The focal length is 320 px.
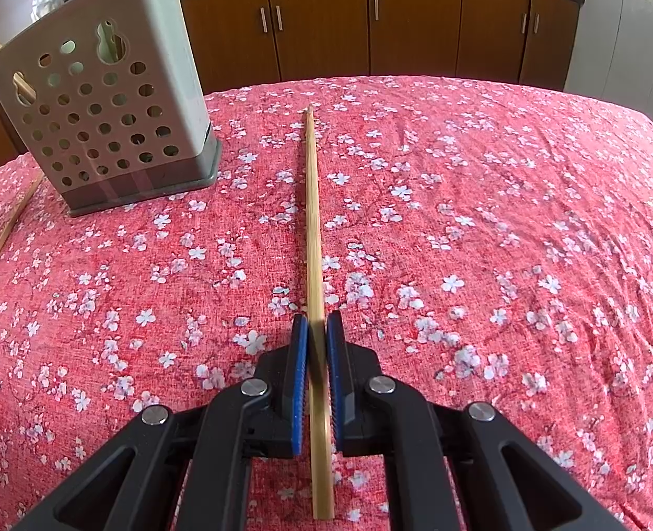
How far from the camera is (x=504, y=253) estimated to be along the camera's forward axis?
0.494ft

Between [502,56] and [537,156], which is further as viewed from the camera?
[502,56]

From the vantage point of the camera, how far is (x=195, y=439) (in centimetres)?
6.2

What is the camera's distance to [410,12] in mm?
975

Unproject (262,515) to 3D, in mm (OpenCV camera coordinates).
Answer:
(-22, 91, 89)

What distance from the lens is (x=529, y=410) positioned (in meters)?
0.103

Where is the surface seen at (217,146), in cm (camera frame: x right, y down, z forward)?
(-8.0, -8.6, 21.4)

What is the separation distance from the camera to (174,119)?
0.156m

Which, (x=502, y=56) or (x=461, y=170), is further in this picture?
(x=502, y=56)

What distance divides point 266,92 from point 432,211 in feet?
0.679

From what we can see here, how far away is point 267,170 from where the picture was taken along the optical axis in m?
0.202

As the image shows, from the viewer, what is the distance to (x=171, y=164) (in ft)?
0.591

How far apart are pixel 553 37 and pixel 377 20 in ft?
3.147

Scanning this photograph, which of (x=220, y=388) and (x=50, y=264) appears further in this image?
(x=50, y=264)

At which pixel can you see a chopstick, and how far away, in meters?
(313, 218), 0.163 meters

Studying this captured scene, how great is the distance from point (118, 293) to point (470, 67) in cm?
160.5

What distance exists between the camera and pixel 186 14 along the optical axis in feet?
2.847

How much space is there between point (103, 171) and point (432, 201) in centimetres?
21.3
